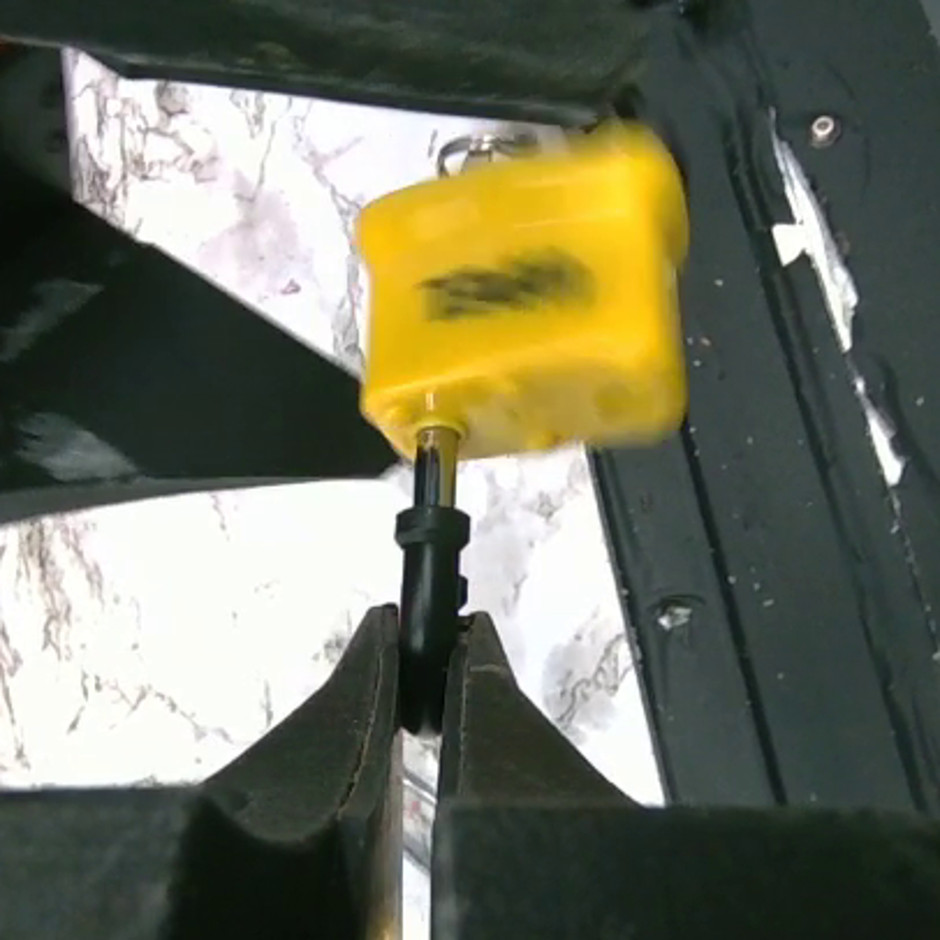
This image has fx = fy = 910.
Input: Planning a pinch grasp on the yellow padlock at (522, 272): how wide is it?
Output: 0.044 metres
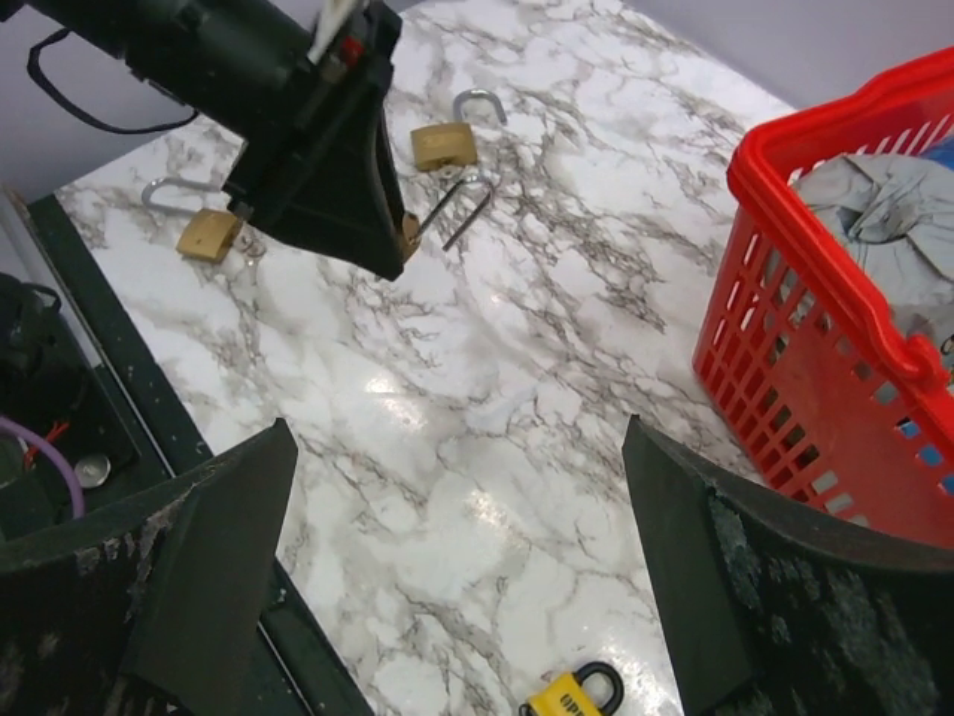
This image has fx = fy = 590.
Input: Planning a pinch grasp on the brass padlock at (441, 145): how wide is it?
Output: 0.067 metres
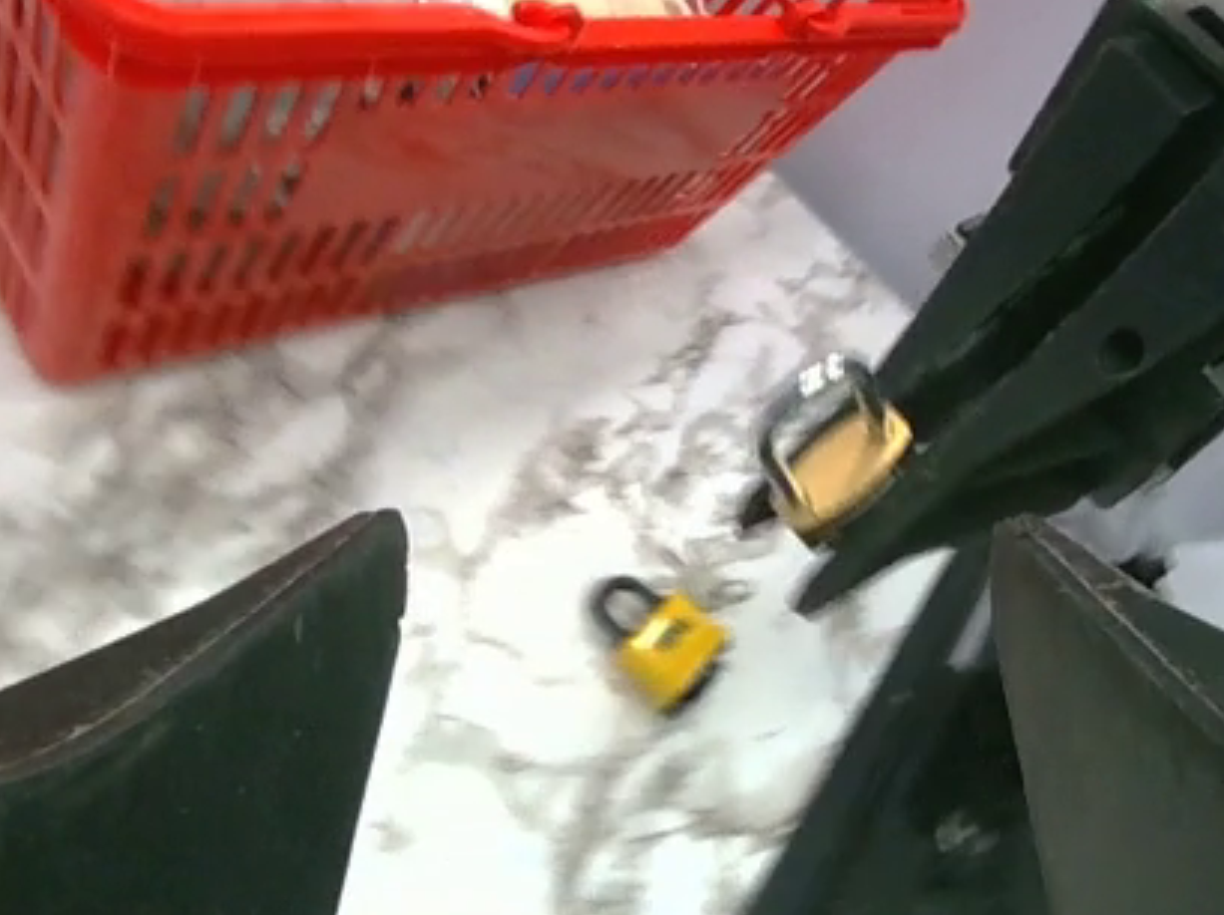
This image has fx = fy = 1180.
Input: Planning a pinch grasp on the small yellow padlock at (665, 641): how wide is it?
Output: 0.047 metres
